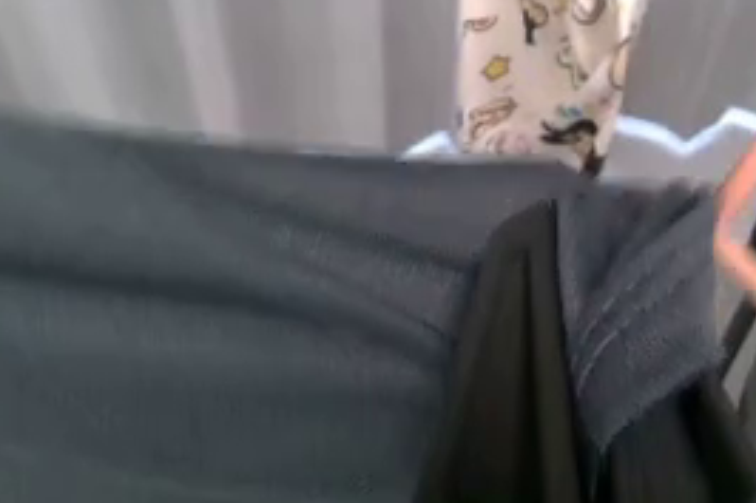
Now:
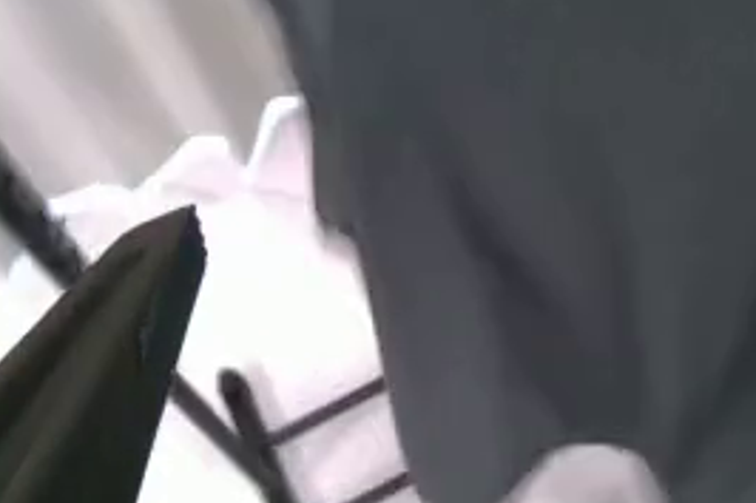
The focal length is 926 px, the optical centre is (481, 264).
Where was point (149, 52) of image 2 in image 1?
[200, 70]
